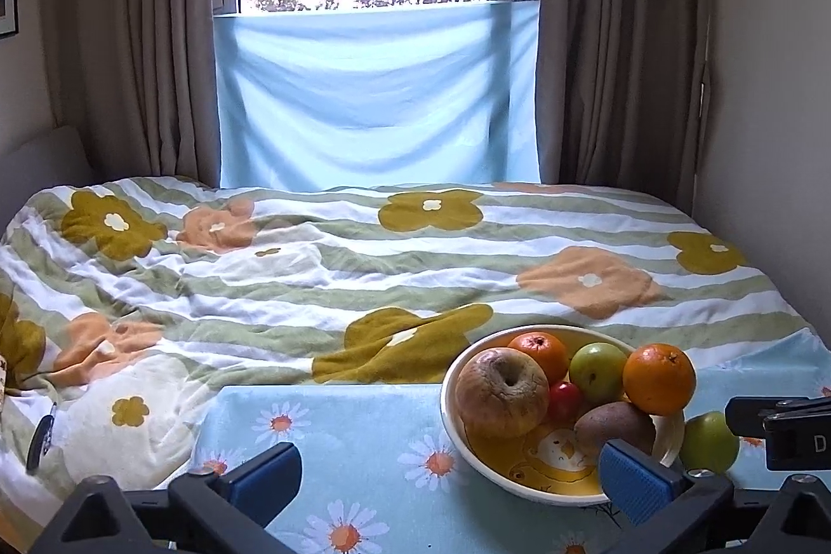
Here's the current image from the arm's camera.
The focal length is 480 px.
What's the grasp width for the wrinkled apple seen at (501, 392)?
70 mm
How much distance separates the camera from the wrinkled apple seen at (501, 392)?
338 mm
Find the depth of the loose green apple seen at (709, 442).
322 mm
